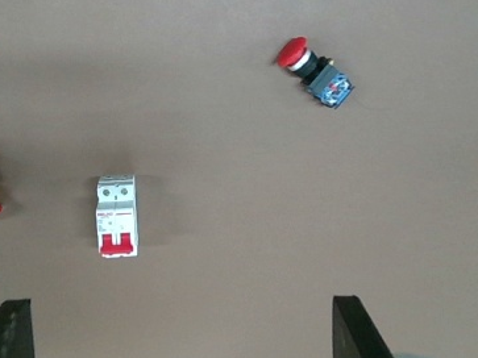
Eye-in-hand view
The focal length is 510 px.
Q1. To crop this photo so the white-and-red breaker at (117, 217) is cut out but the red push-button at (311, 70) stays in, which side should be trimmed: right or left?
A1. Left

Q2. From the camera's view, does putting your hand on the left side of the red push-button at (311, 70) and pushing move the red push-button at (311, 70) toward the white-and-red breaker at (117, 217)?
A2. No

